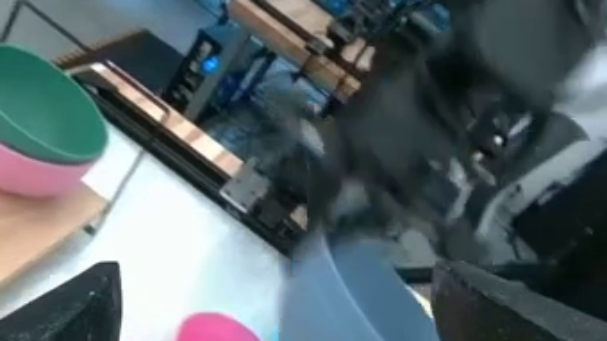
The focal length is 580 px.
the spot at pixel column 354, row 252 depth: 430 mm.
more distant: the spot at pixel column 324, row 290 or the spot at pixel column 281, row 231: The spot at pixel column 281, row 231.
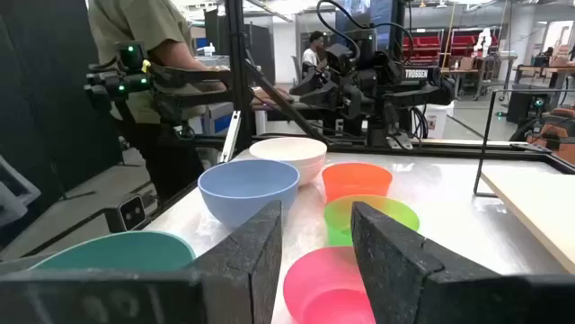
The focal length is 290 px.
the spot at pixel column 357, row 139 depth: 765 mm.
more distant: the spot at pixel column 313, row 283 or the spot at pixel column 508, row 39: The spot at pixel column 508, row 39.
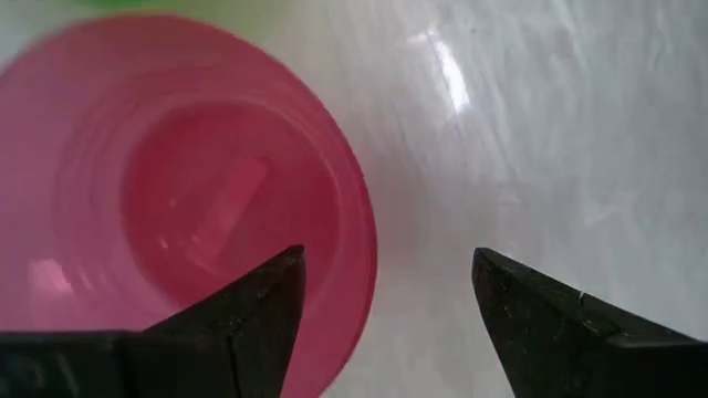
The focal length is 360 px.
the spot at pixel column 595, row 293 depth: 140 mm.
